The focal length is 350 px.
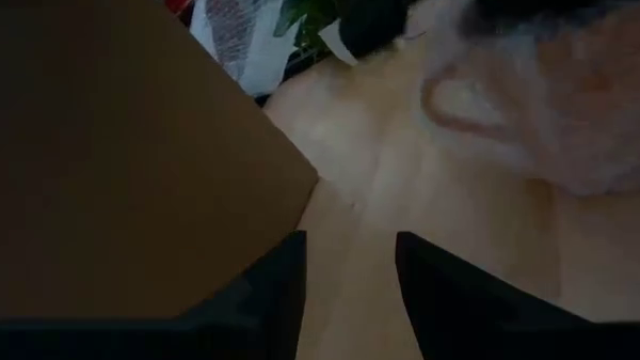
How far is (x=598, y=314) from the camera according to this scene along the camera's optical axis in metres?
0.137

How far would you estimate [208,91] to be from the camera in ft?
0.882

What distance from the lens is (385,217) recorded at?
25.4 centimetres

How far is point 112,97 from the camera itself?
0.715ft

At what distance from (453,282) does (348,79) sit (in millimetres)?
439

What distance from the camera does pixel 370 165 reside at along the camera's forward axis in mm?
311

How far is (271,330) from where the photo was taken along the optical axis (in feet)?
0.198

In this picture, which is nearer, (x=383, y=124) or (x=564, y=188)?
(x=564, y=188)

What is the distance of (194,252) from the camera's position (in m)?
0.241

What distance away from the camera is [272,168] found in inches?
11.97

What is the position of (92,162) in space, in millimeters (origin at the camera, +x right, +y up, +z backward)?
(-136, 10, -204)

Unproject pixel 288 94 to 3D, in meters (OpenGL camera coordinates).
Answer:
(-0.056, 0.150, -0.610)

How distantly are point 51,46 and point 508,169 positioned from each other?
28.2cm

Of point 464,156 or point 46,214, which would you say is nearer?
point 46,214

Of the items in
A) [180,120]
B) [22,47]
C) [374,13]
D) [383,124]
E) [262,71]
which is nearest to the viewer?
[374,13]

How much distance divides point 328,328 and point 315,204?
0.127 meters

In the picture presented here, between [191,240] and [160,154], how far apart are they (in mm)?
63

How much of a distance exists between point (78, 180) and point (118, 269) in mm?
58

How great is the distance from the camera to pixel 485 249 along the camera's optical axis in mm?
187

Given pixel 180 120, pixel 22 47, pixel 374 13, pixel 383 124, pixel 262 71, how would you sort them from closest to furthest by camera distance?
1. pixel 374 13
2. pixel 22 47
3. pixel 180 120
4. pixel 383 124
5. pixel 262 71

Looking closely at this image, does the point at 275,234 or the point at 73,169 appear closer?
the point at 73,169

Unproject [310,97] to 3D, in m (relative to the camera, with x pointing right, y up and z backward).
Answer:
(-0.014, 0.124, -0.524)

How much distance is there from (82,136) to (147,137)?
3.7 cm
